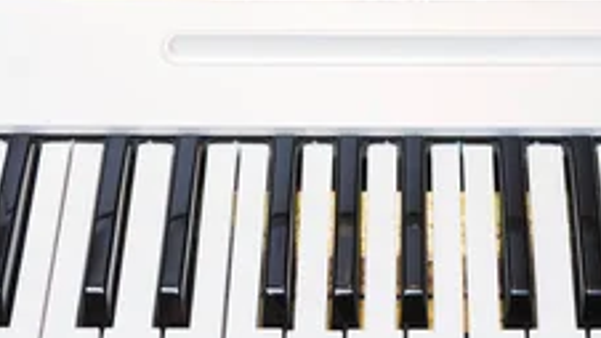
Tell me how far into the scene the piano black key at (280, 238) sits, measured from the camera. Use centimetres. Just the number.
90.3

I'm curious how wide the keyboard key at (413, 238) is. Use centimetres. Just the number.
0.9

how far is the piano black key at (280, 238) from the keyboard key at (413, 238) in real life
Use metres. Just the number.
0.053

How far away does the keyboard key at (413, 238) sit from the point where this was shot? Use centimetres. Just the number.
90.1

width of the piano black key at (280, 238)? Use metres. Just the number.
0.010

